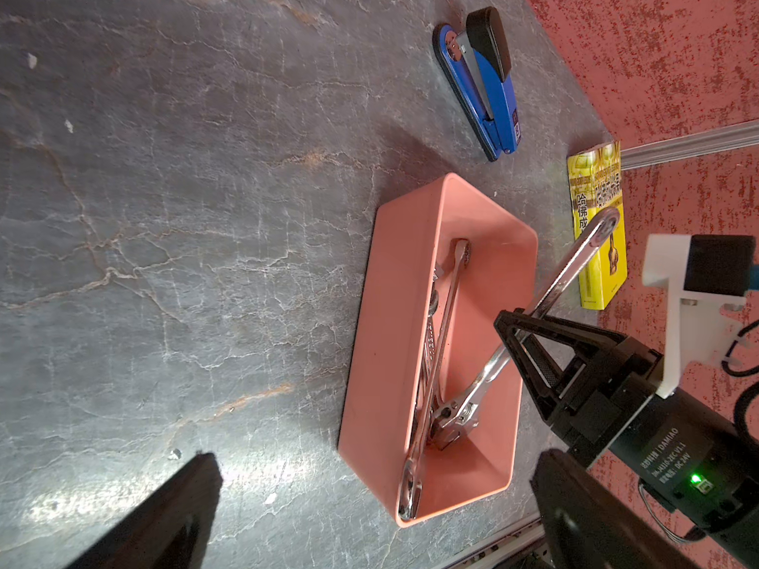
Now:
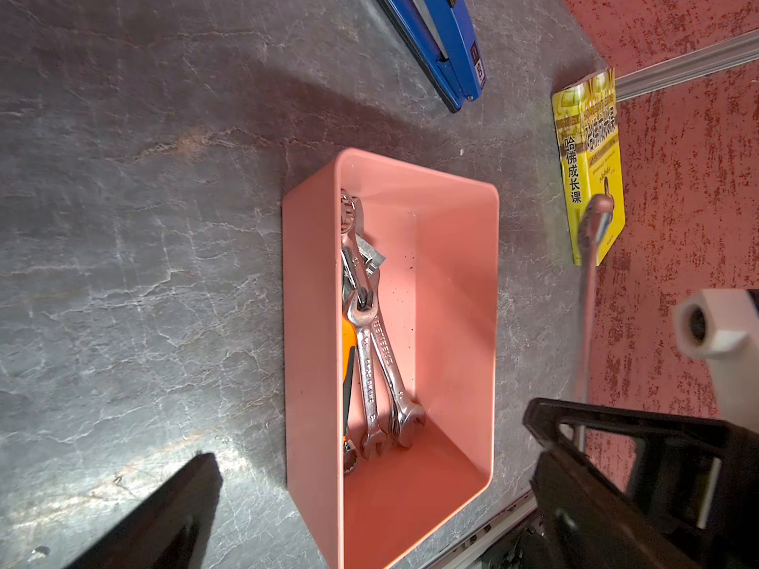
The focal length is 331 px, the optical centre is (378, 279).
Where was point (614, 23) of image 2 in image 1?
[620, 106]
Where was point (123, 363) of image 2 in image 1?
[249, 315]
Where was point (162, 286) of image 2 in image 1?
[282, 261]
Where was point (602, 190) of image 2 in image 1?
[608, 243]
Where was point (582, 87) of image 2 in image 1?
[593, 154]
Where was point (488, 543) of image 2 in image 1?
[495, 561]
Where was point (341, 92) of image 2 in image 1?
[413, 135]
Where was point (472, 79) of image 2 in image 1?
[511, 137]
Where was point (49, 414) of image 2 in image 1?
[199, 343]
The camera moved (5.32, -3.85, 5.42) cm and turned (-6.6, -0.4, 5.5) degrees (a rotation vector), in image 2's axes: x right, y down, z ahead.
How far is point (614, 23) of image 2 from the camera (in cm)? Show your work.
Match in image 1: (620, 106)
Lens distortion: small, but non-square pixels can throw off triangulation
Depth by eye ≈ 55.5 cm
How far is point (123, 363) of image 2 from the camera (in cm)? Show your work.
Match in image 1: (249, 315)
Lens distortion: small
Without the rotation = (249, 315) rotated by (6.6, 0.4, -5.5) degrees = (255, 289)
Parallax in x = 255 − 123 = 132 px
Pixels from centre = 255 − 378 = -123 px
Depth = (focal length × move right − pixels from centre × move ahead) ÷ parallax = (331 × 5.32 − (-123) × 5.42) ÷ 132 = (1760.92 − (-666.66)) ÷ 132 = 2427.58 ÷ 132 = 18.4 cm
